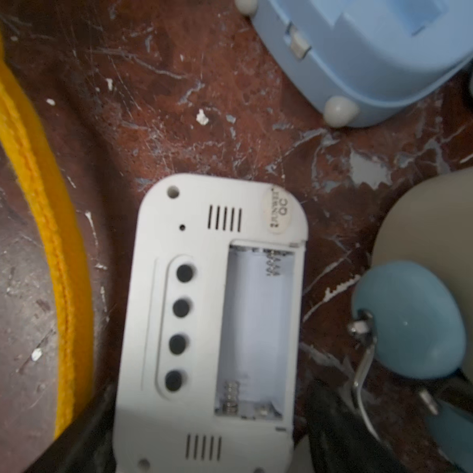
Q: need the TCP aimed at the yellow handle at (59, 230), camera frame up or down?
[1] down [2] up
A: 2
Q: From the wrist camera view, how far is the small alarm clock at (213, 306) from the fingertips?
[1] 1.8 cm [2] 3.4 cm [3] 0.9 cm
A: 2
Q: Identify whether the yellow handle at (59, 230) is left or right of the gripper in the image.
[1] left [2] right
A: 1
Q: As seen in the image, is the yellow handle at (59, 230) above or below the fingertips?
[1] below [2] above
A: 2
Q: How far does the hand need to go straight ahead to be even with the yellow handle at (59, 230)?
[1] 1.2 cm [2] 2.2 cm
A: 1
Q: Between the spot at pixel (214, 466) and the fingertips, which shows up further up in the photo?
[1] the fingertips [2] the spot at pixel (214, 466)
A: 1
